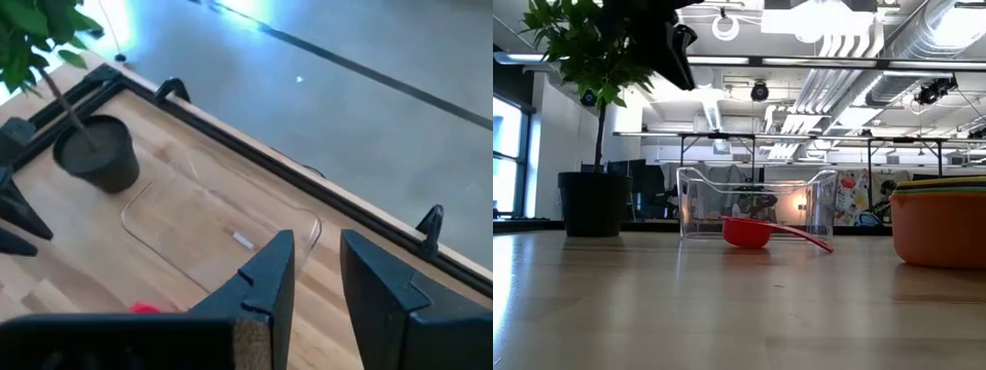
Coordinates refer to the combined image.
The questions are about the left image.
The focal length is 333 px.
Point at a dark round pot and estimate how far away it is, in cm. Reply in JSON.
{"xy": [98, 154], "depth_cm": 54.8}
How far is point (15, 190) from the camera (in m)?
0.328
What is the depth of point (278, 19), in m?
2.324
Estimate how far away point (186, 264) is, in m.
0.538
